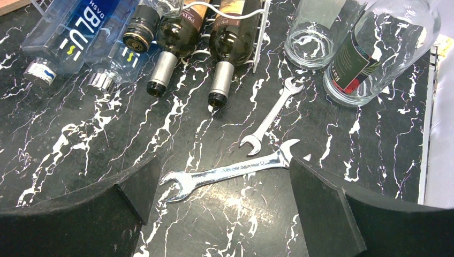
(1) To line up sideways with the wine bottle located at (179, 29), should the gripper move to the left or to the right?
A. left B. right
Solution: A.
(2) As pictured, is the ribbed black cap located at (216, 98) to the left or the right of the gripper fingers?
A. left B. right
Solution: A.
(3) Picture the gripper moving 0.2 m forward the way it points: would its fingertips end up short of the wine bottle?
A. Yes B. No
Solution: A.
